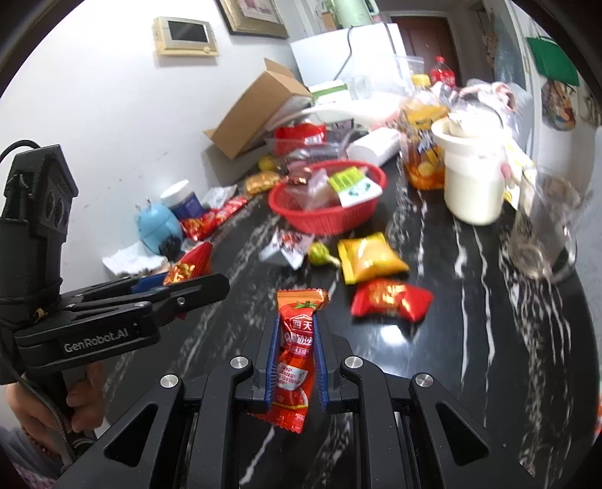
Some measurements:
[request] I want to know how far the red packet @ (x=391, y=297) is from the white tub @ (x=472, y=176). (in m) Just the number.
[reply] 0.185
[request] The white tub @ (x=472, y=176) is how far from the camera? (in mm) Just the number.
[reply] 210
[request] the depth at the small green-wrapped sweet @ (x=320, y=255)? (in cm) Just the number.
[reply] 28.2
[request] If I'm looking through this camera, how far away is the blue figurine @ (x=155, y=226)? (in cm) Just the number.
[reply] 38.8
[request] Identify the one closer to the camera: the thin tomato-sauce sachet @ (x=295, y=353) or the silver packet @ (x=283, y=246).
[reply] thin tomato-sauce sachet
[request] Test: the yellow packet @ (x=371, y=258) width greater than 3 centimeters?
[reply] Yep.
